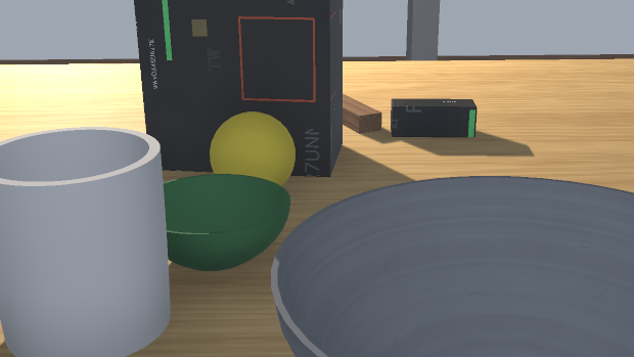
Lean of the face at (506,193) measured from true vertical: 10 deg
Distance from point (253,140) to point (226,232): 11.6 cm
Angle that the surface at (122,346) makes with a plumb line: 2 deg
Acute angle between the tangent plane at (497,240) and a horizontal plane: 58 deg
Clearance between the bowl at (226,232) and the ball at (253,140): 2.2 cm
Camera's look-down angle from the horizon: 21 deg
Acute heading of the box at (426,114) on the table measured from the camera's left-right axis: 3 deg
